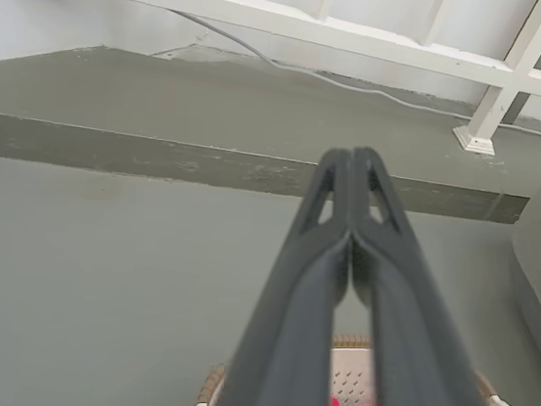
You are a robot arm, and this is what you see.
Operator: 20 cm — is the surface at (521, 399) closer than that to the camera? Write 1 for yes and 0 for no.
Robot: 0
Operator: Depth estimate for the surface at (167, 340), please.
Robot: 57.1 cm
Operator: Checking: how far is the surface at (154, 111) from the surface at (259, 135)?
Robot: 16.5 cm
